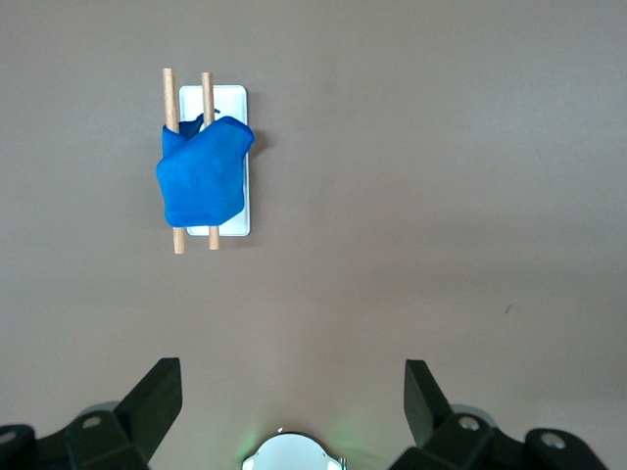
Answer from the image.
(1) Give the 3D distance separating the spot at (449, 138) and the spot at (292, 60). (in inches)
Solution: The distance separating the spot at (449, 138) and the spot at (292, 60) is roughly 11.0 inches.
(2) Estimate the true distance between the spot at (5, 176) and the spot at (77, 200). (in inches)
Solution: The actual distance between the spot at (5, 176) and the spot at (77, 200) is close to 5.1 inches.
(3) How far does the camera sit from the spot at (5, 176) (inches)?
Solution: The photo places the spot at (5, 176) at a depth of 25.4 inches.
